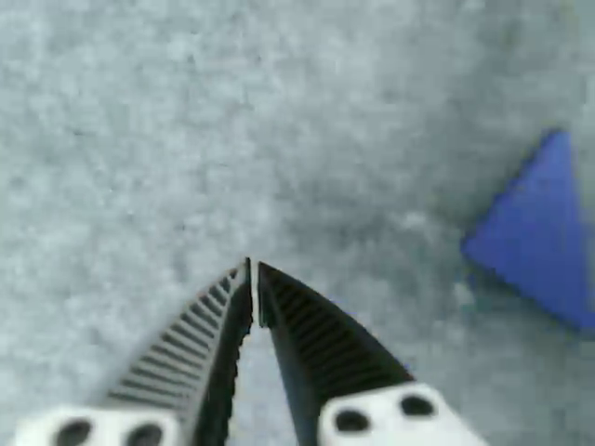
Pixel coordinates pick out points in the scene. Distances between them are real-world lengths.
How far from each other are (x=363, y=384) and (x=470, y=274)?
6.8 cm

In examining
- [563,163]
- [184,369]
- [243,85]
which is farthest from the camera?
[243,85]

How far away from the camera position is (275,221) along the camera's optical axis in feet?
0.47

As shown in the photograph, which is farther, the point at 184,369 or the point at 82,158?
the point at 82,158

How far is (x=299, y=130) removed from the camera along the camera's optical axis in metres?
0.14

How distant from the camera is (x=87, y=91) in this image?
5.88 inches

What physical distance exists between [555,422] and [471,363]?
0.106 feet

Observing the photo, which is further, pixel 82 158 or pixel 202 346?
pixel 82 158

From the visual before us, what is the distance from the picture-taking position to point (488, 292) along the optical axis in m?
0.13

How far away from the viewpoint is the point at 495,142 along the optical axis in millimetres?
129

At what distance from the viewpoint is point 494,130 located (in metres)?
0.13

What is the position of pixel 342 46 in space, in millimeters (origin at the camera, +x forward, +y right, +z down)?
(133, 17, -54)

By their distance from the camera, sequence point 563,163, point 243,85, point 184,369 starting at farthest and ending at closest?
1. point 243,85
2. point 563,163
3. point 184,369

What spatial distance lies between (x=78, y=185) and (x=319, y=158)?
0.09 metres

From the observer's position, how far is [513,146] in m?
0.13

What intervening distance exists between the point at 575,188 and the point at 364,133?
6.1cm

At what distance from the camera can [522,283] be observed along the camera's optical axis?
123 mm

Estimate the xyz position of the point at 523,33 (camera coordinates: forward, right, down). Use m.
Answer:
(0.126, 0.070, -0.055)

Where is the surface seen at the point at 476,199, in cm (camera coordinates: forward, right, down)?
(13.1, 5.8, -0.6)

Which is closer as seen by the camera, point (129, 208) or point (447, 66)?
point (447, 66)

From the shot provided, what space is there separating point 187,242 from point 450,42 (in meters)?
0.11

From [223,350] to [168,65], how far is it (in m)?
0.10

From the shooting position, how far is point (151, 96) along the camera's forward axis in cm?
14.5
